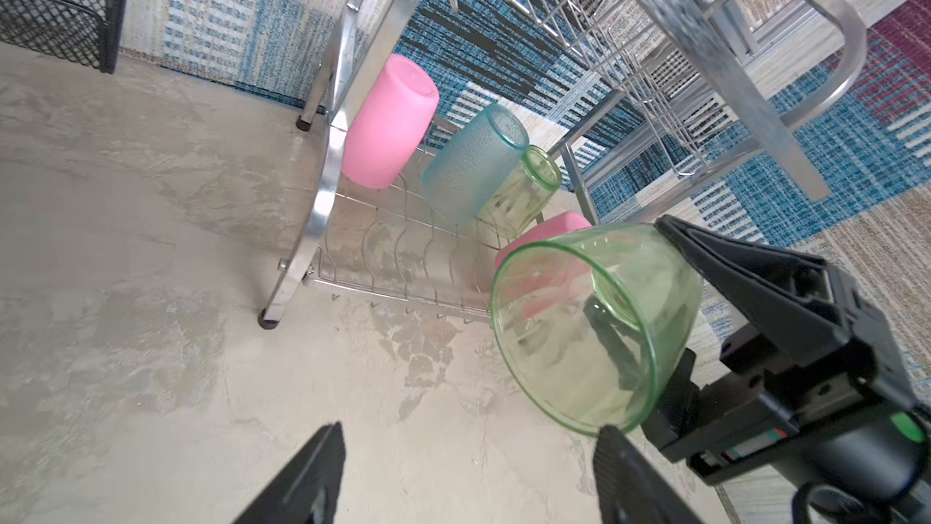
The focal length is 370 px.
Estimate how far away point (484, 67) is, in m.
0.522
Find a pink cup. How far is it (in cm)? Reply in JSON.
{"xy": [388, 120], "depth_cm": 32.2}
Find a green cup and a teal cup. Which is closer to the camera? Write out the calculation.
Green cup: pixel (524, 191), depth ≈ 43.2 cm
Teal cup: pixel (469, 163), depth ≈ 38.0 cm
Depths: 38.0 < 43.2
Closer: teal cup
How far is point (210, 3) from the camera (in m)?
0.353
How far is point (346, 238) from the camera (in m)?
0.392
